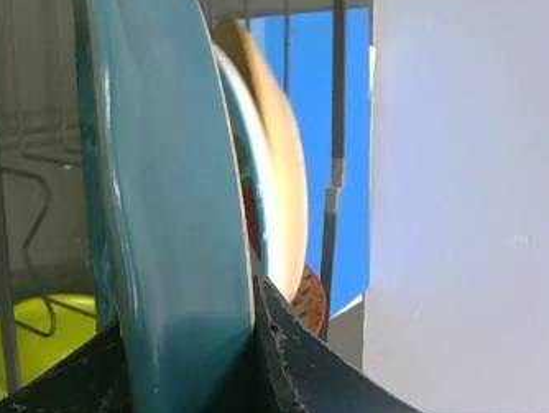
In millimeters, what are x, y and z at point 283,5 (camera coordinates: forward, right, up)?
(561, 7, 175)

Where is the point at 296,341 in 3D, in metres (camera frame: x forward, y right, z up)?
(0.103, 0.003, -0.021)

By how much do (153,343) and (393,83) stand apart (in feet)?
2.129

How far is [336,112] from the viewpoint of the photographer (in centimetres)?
64.2

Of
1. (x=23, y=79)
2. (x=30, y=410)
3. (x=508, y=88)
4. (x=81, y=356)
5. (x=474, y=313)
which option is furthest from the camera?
(x=474, y=313)

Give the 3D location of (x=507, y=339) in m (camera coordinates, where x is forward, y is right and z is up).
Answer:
(0.681, 0.238, -0.137)

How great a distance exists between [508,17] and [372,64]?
0.462 ft

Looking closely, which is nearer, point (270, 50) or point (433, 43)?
point (270, 50)

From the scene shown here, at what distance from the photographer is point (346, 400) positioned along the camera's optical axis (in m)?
0.080

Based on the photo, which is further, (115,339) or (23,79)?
(23,79)

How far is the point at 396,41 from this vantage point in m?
0.686

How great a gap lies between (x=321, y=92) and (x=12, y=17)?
32.1 centimetres

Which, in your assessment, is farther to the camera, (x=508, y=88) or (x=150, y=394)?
(x=508, y=88)

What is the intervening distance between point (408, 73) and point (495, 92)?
9.3 cm

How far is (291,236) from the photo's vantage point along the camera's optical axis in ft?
1.001

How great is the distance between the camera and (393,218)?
28.78 inches

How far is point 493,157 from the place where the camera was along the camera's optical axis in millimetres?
650

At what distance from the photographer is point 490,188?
2.162ft

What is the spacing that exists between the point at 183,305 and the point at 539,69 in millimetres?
597

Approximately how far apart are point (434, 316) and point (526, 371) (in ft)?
0.346

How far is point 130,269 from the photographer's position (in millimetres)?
80

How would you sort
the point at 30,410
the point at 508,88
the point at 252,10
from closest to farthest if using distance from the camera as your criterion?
the point at 30,410 → the point at 252,10 → the point at 508,88

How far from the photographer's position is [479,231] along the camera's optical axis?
675mm
